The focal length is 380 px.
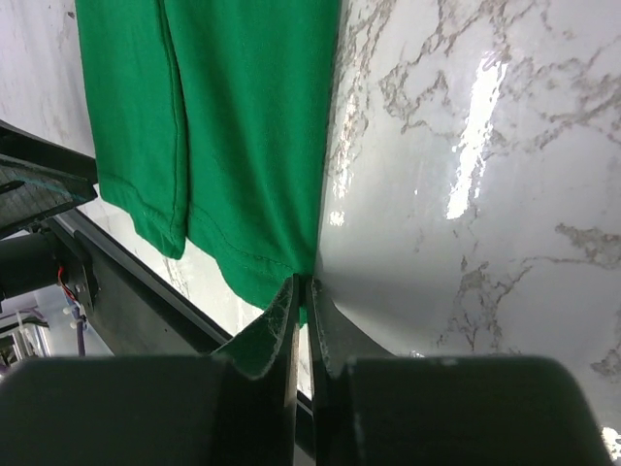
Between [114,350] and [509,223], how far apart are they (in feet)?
1.36

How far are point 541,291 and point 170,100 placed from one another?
0.17m

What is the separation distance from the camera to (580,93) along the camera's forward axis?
0.255 ft

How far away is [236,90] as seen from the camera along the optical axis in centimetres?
14.7

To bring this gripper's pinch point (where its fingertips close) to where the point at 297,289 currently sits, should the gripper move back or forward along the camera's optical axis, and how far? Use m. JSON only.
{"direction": "back", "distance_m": 0.019}

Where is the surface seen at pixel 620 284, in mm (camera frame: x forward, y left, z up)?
(82, -68, -11)

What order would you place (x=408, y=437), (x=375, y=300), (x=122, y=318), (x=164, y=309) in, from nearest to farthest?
(x=408, y=437) → (x=375, y=300) → (x=164, y=309) → (x=122, y=318)

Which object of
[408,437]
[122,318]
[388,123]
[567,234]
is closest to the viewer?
[408,437]

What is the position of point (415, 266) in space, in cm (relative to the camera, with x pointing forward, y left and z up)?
(11.7, -3.3, -1.0)

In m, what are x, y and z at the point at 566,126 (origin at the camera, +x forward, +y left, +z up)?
(0.081, -0.056, 0.023)

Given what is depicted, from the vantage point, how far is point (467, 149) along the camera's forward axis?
3.82 inches

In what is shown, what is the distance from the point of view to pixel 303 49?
0.388ft

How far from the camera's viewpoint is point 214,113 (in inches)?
6.01

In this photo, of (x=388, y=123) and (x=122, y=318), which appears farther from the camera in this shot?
(x=122, y=318)

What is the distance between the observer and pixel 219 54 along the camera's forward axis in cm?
14.7

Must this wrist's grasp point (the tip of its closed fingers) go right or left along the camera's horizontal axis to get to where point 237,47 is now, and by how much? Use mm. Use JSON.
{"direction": "left", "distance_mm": 24}

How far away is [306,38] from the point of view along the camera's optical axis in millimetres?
117

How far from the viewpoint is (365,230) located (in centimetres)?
12.7

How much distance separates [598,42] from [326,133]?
0.07 metres

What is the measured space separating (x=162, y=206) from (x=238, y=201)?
70mm

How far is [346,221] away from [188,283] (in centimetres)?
14.1

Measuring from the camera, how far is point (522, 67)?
0.275ft

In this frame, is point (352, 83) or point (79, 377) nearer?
point (79, 377)

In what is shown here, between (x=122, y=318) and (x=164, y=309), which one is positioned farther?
(x=122, y=318)

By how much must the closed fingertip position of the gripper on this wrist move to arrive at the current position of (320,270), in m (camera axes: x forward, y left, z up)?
(-0.001, -0.007, 0.007)

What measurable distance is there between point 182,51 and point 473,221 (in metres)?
0.13

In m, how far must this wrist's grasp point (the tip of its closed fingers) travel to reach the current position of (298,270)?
0.007
